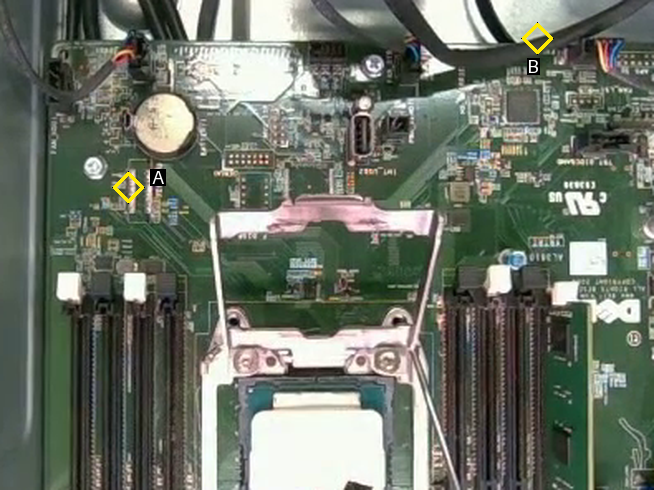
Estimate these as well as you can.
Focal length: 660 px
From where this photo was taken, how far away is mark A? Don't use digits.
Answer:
twenty-two centimetres
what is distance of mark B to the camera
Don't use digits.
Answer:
twenty-three centimetres
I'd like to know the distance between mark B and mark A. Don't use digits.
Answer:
fifteen centimetres
